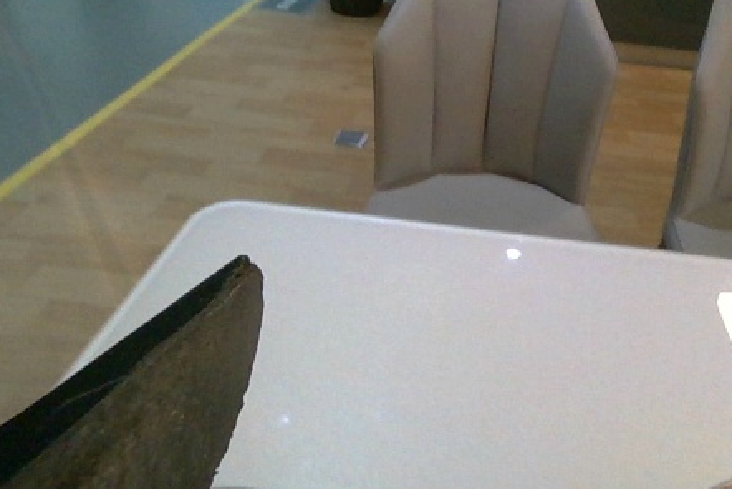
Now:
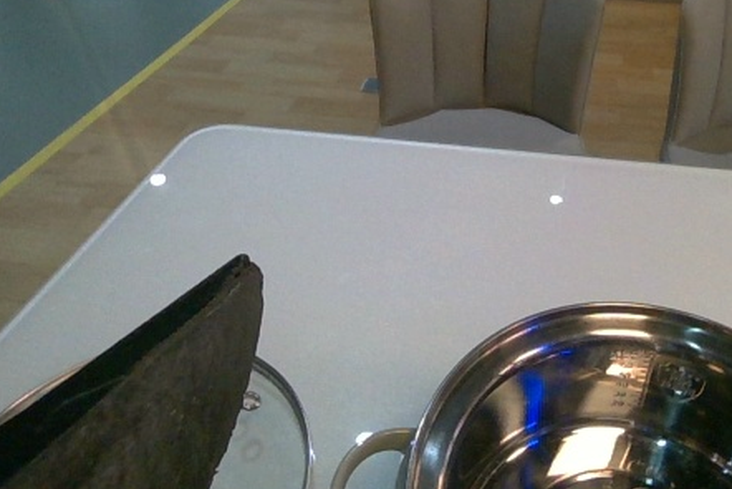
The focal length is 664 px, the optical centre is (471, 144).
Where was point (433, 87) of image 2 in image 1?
[430, 151]
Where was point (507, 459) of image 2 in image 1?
out of view
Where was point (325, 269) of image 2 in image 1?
[379, 387]
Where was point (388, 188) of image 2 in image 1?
[433, 283]
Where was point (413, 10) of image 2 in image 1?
[416, 71]
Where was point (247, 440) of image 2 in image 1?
out of view
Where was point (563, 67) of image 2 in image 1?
[570, 136]
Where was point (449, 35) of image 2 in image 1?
[451, 98]
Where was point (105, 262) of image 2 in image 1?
hidden
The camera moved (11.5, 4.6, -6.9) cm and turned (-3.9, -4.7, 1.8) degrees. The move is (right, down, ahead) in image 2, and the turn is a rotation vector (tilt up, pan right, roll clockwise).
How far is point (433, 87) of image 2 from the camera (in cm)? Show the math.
Same point in image 1: (430, 151)
Lens distortion: small
With the camera's turn undone = (430, 151) rotated by (3.9, 4.7, -1.8) degrees = (484, 106)
Shift in x = 484 - 433 = 51 px
Pixels from centre = 484 - 471 = 13 px
Depth = (focal length * move right - pixels from centre * move ahead) / shift = (664 * 11.5 - 13 * (-6.9)) / 51 = (7636 - (-89.7)) / 51 = 7725.7 / 51 = 151.5 cm
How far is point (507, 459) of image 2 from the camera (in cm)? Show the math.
Same point in image 1: out of view, so can't triangulate
Depth by eye ~ 37.8 cm
